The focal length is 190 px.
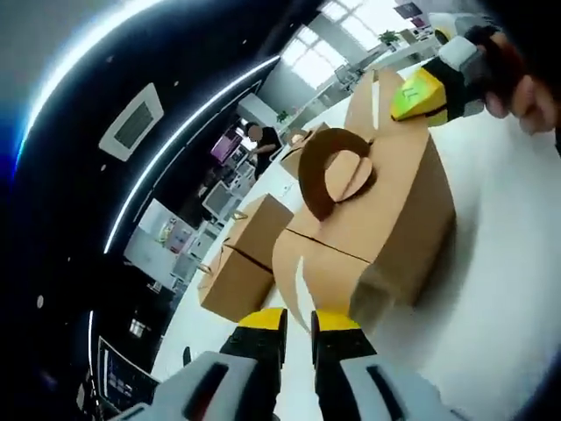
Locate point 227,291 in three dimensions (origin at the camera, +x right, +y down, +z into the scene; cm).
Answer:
(-9.5, 9.5, 23.9)

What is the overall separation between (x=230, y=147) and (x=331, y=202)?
3.227 m

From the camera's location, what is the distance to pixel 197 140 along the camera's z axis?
455.2 centimetres

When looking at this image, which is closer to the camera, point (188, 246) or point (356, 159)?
point (356, 159)

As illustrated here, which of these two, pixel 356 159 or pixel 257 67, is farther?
pixel 257 67

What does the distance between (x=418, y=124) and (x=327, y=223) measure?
9.5 centimetres

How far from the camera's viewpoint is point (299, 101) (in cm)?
477.5

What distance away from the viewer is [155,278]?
392.4cm

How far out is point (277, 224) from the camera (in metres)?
0.288

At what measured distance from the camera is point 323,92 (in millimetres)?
3770

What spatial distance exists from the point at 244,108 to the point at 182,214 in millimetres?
3784

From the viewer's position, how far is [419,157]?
81 mm

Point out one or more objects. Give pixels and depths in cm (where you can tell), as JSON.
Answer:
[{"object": "white table", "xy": [500, 263]}, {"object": "brown paper box", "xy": [386, 210], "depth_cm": 8.4}, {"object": "person", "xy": [263, 141], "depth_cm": 227.1}]

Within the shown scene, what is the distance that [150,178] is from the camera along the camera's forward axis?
3.529 metres

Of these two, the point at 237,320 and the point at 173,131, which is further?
the point at 173,131

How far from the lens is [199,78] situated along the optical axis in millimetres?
2160

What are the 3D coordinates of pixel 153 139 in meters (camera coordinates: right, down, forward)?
(-2.540, -1.542, 2.346)

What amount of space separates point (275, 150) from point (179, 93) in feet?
6.746
